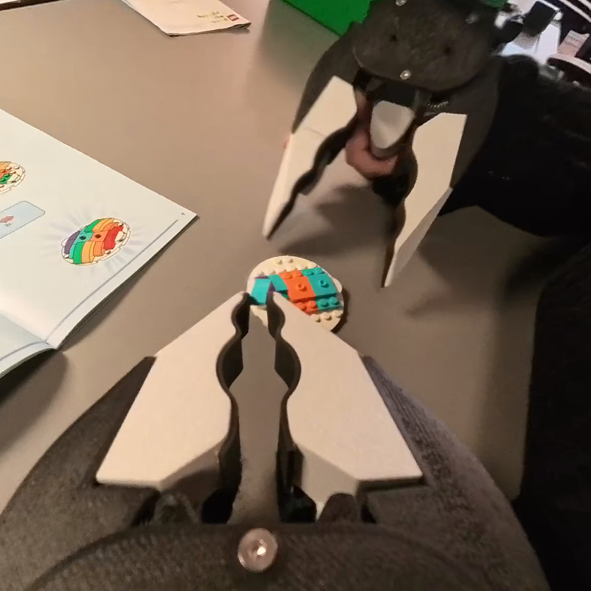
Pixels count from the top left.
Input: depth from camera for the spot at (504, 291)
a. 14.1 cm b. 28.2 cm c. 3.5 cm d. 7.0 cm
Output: b. 28.2 cm
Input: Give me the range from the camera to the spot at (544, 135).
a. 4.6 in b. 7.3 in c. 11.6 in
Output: c. 11.6 in
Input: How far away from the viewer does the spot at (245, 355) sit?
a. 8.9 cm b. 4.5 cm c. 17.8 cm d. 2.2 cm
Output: c. 17.8 cm
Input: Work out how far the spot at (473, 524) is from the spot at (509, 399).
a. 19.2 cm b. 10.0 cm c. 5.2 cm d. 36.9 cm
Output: a. 19.2 cm
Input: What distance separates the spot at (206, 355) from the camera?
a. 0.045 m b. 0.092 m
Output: b. 0.092 m
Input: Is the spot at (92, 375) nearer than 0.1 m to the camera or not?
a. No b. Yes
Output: a. No
